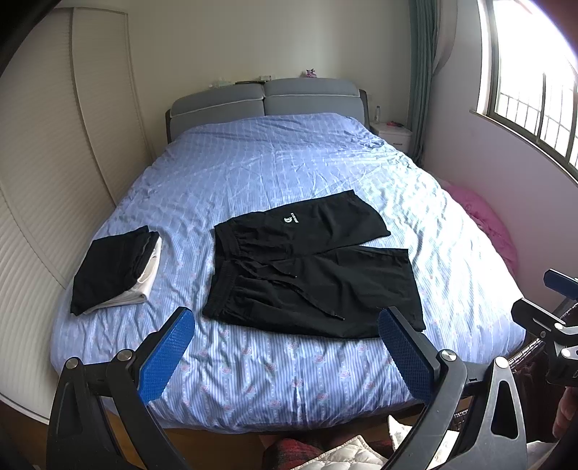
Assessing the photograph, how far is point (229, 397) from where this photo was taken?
0.370 metres

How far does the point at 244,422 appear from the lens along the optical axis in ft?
1.173

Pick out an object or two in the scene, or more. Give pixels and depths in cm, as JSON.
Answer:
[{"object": "bed", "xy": [253, 379], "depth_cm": 39.3}]

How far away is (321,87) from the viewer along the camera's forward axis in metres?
1.588

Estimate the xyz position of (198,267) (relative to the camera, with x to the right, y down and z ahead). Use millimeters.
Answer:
(-251, 67, 595)

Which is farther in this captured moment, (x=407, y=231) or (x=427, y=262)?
(x=407, y=231)

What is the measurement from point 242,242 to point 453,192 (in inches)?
65.43

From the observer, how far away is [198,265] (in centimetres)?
60.0

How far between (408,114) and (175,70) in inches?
98.55

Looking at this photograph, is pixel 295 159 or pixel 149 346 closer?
pixel 149 346

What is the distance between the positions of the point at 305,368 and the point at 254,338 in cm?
13.0

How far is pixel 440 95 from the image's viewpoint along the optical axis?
129.9 cm

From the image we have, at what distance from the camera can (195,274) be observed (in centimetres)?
57.8

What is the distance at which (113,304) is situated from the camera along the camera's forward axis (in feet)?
1.626

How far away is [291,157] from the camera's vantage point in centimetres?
108.6

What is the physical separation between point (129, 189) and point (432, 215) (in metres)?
1.543

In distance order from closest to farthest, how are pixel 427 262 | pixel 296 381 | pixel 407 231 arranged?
pixel 296 381 → pixel 427 262 → pixel 407 231

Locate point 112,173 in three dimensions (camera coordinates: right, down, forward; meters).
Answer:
(-1.502, -0.606, 1.408)
